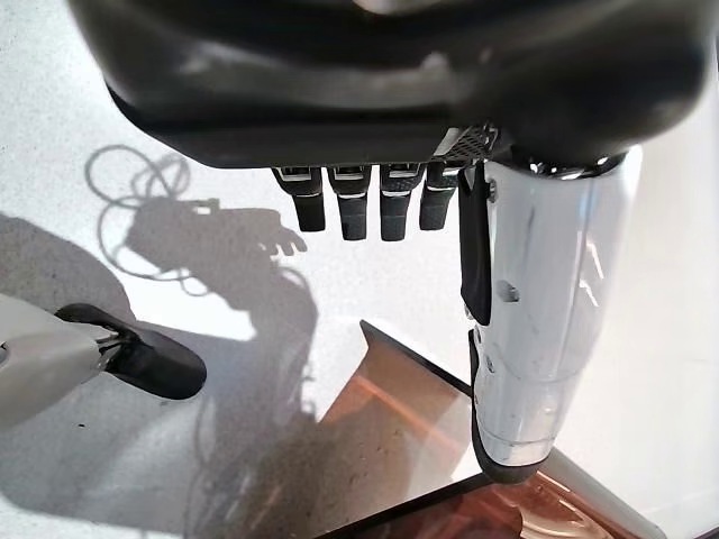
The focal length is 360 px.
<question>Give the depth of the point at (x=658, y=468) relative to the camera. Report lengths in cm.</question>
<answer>100.3 cm</answer>
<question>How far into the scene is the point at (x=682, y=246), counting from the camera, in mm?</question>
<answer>1136 mm</answer>
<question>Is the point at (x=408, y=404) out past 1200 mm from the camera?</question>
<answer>no</answer>
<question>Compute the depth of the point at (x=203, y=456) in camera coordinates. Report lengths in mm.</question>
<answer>473 mm</answer>
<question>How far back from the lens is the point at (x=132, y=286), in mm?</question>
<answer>446 mm</answer>
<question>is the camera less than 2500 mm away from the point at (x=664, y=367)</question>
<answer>yes</answer>
